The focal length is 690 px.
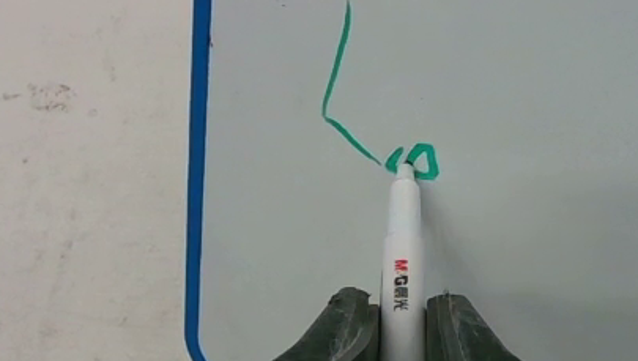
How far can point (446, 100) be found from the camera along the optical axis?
6.73 inches

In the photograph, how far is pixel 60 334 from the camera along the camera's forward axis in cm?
30.6

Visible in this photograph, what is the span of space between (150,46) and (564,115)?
0.27 meters

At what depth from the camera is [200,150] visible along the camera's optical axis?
0.22m

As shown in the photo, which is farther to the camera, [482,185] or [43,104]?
[43,104]

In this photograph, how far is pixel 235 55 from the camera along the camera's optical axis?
199 millimetres

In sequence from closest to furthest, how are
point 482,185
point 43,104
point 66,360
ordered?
point 482,185
point 66,360
point 43,104

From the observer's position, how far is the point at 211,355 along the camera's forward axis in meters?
0.26

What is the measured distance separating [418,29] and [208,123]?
0.08m

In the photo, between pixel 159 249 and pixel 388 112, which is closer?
pixel 388 112

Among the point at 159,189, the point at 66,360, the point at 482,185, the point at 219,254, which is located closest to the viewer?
the point at 482,185

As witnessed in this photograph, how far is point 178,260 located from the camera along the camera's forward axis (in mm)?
314

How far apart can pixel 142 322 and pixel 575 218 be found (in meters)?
0.20

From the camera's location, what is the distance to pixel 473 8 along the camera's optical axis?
159mm

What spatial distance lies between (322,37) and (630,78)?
79 millimetres

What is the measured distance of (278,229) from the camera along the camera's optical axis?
216 millimetres

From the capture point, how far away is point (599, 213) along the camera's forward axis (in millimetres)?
161

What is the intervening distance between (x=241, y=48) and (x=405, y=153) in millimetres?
55

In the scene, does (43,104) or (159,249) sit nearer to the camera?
(159,249)

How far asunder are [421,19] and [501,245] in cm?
6.2

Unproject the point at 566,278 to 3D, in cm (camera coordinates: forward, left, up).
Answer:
(17.2, -6.5, -2.6)

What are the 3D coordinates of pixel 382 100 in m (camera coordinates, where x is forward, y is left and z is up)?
(0.180, -0.017, 0.021)

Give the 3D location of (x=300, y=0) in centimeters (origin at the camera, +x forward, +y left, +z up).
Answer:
(18.2, 0.4, 4.6)
